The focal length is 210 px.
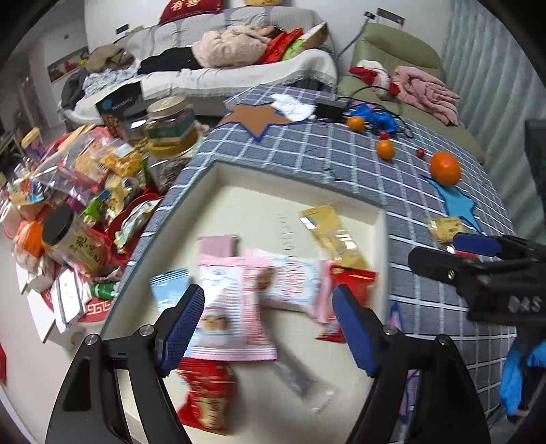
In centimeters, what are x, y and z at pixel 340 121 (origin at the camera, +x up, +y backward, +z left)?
(23.3, -37.4, -15.1)

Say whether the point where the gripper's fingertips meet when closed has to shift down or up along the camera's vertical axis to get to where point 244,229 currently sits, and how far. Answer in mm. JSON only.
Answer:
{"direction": "up", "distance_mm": 38}

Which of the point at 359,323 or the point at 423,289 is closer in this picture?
the point at 359,323

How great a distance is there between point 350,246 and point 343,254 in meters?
0.012

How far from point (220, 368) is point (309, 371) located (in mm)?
70

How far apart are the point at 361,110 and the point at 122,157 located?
0.592 m

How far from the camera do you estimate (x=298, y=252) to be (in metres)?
0.202

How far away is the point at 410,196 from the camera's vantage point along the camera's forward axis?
267 millimetres

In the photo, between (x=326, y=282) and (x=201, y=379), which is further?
(x=326, y=282)

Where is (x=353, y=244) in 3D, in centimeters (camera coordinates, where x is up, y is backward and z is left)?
(-1.1, -19.1, -8.2)

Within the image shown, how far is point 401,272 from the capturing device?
195mm

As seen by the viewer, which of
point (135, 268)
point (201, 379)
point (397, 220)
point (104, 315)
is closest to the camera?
point (201, 379)

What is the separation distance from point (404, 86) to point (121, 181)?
1479 mm

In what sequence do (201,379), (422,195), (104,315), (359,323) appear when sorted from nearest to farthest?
(359,323) → (201,379) → (422,195) → (104,315)

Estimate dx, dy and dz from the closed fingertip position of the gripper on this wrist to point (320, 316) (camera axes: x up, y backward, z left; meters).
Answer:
(-0.033, -0.027, -0.043)

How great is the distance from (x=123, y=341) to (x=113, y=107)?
30.33 inches

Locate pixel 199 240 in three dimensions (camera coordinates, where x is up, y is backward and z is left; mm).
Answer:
(-7, -194, 66)

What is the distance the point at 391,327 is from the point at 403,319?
0.137m

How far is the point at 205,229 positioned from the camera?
0.703 feet

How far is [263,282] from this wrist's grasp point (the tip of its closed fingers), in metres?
0.029

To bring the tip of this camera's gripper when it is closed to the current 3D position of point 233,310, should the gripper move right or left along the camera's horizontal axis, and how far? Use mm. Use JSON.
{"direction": "left", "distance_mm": 23}

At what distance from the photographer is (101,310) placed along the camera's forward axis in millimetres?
314

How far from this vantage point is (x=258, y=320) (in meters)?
0.132

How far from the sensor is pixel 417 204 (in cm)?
25.7

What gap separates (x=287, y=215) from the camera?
0.751 ft

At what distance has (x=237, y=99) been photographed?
47.2 cm

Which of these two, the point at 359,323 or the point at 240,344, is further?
the point at 240,344
